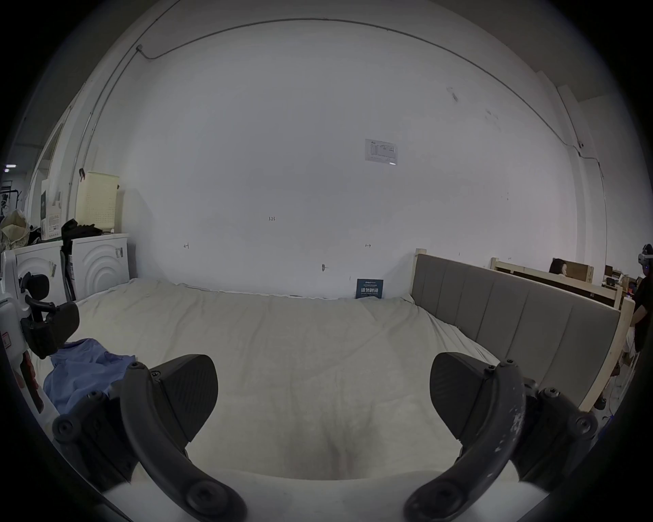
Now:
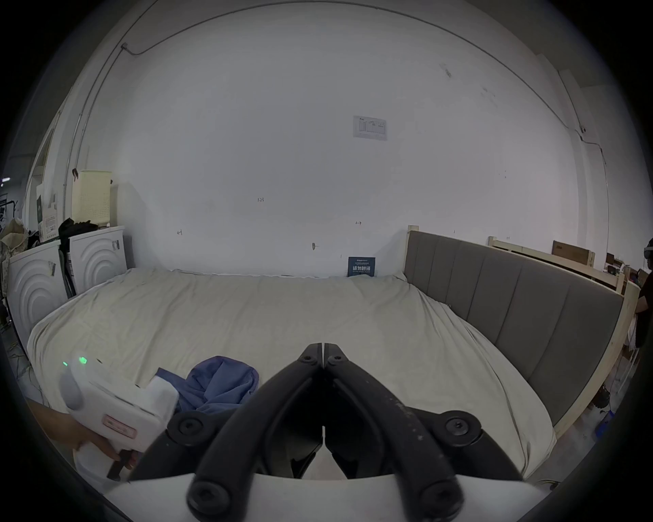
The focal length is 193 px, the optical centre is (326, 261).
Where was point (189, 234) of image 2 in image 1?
[196, 249]
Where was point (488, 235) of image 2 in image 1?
[491, 256]
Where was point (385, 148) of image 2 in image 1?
[395, 172]
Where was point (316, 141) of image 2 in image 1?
[329, 162]
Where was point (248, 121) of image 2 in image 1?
[262, 138]
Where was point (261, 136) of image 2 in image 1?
[274, 154]
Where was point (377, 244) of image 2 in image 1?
[385, 266]
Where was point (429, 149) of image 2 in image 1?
[436, 173]
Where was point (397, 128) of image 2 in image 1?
[407, 152]
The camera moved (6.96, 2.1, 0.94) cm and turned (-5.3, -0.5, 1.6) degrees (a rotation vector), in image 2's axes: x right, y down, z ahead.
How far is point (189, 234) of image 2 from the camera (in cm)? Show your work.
Same point in image 1: (196, 249)
Lens distortion: too large to triangulate
Depth ~ 112.9 cm
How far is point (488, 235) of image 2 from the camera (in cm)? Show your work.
Same point in image 1: (491, 256)
Lens distortion: too large to triangulate
Depth ~ 123.0 cm
